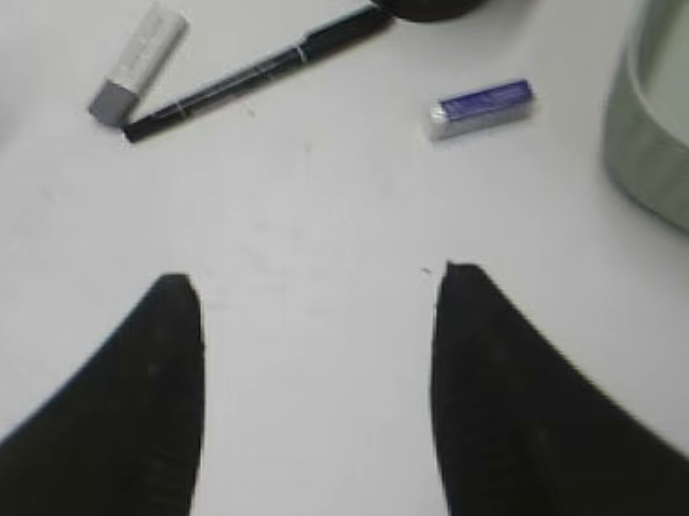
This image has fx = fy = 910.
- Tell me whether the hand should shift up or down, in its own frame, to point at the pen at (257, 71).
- down
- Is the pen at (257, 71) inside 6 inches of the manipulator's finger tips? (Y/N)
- N
